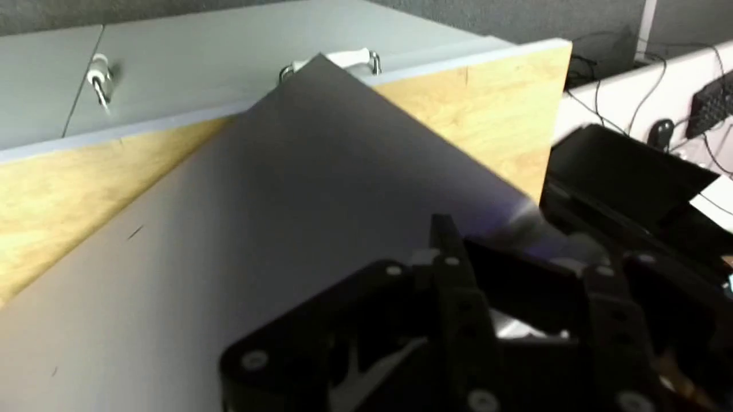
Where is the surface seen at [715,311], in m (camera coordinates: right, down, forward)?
(0.086, 0.026, 0.104)

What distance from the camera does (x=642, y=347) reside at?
0.083m

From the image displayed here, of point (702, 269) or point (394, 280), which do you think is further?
point (702, 269)

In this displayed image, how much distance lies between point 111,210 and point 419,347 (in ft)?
1.289

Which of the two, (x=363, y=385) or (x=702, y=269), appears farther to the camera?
(x=702, y=269)

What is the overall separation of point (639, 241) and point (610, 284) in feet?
2.205

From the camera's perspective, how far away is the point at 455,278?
11.6 centimetres

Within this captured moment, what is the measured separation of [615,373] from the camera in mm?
75

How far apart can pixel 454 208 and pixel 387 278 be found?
0.095 meters

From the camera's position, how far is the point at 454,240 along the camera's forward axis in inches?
5.63

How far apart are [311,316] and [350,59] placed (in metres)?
0.378

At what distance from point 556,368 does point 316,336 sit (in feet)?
0.165

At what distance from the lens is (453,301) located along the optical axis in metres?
0.100

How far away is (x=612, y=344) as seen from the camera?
0.279 ft

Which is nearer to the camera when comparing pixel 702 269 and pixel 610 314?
pixel 610 314

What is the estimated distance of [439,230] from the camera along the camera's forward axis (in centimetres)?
15.4

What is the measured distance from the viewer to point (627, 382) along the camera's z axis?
7.3 centimetres

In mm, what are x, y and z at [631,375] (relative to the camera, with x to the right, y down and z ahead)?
(47, 30, 74)

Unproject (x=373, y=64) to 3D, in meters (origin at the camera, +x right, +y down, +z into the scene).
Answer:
(0.004, -0.150, 0.440)

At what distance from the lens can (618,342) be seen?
3.37 inches

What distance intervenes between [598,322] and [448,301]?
0.109 feet
